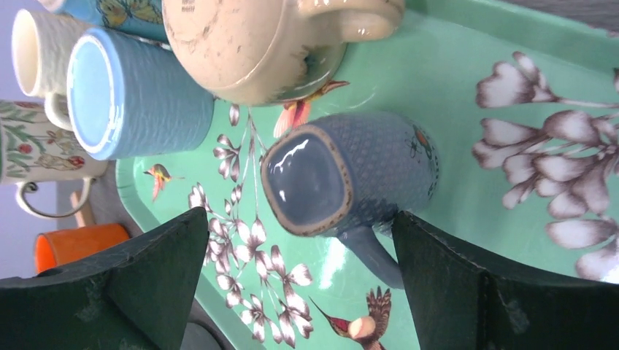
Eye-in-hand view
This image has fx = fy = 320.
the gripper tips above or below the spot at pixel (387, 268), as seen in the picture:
Above.
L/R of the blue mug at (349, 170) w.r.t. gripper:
Right.
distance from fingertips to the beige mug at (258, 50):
84 mm.
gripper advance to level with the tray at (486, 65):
67 mm.
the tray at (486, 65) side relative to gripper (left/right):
Right.
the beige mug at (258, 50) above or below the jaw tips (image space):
Above.
